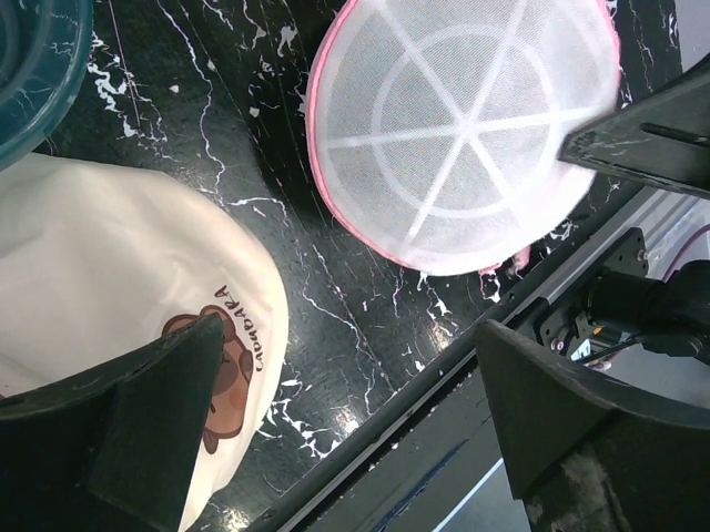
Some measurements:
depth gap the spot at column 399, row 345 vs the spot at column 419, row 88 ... 17cm.
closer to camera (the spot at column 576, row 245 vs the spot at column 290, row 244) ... The spot at column 290, row 244.
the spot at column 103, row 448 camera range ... 8cm.
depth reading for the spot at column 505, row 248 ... 25cm.
